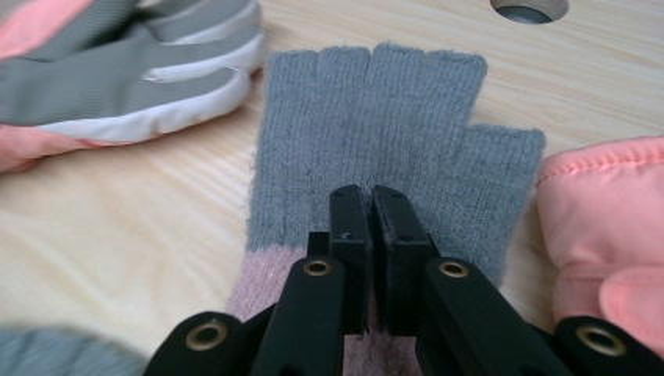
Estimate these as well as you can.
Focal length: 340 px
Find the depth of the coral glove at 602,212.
11.4 cm
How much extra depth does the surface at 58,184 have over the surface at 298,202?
5.1 cm
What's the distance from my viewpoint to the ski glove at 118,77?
17.9 cm
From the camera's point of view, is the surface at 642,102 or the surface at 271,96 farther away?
the surface at 642,102
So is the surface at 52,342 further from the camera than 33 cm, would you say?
no
